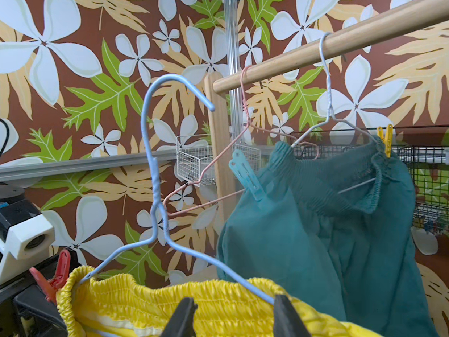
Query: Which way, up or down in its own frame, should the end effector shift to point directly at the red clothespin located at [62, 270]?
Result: It's down.
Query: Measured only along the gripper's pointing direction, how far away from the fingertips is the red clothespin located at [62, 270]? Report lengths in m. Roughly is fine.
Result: 0.12 metres ahead.
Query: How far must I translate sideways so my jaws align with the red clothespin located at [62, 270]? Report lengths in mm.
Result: Approximately 181 millimetres left.
